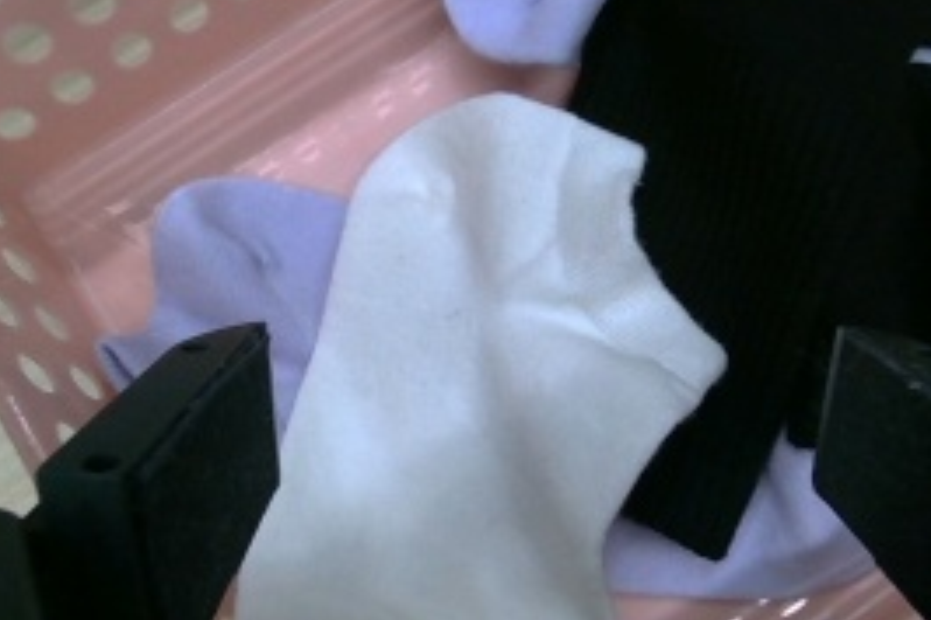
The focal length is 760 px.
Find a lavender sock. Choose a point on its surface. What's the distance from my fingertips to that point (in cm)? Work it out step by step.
Where the fingertips would meet: at (564, 385), depth ≈ 11.2 cm
Lavender sock: at (246, 236), depth ≈ 17.1 cm
Ahead = object depth - fingertip depth = 17.1 - 11.2 = 5.9 cm
Right of the fingertips ≈ -6.6 cm
Down from the fingertips ≈ -3.2 cm
Straight-line distance = √(ahead² + right² + down²) = √(5.9² + (-6.6)² + (-3.2)²) = 9.4 cm
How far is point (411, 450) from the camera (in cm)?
15.9
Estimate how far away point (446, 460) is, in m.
0.16
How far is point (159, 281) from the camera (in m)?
0.17
